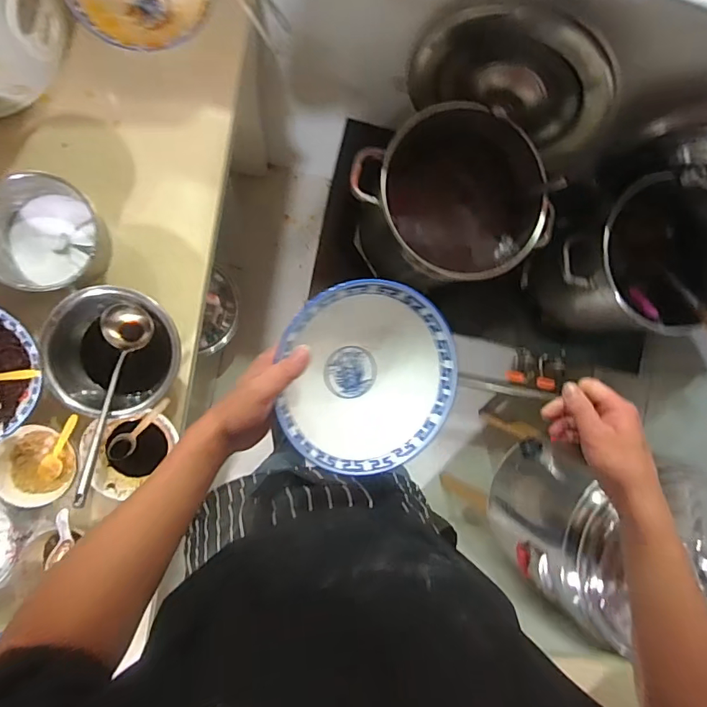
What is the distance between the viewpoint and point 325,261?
1.129 m

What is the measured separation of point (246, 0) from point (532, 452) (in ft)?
3.409

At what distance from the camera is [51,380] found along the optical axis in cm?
61.0

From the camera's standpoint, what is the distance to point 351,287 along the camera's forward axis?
0.455 metres

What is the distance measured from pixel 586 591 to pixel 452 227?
0.753 m

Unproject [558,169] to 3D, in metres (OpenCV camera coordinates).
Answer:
(0.469, -0.422, 1.087)

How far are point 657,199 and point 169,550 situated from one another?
1.120 meters

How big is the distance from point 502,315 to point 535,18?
674 millimetres

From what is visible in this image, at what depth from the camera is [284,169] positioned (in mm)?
1370

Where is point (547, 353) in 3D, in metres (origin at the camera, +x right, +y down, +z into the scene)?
(0.523, 0.001, 1.281)

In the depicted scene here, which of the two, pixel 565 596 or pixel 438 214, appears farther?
pixel 438 214

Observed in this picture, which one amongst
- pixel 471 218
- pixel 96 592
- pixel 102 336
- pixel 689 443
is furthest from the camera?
pixel 689 443

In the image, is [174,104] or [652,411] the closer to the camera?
[174,104]

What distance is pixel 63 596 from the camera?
35.4 cm

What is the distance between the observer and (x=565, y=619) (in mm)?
966

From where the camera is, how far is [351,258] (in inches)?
44.09

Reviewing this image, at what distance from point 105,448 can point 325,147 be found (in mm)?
1009

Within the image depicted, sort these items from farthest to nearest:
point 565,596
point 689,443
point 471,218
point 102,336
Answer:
1. point 689,443
2. point 471,218
3. point 565,596
4. point 102,336

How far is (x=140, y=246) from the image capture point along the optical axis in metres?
0.689

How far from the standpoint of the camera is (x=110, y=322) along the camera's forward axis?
2.210 ft

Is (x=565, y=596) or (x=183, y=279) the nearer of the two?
(x=183, y=279)

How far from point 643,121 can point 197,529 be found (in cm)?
103.8

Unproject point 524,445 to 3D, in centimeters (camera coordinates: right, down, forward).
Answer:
(40.2, 21.7, 111.4)
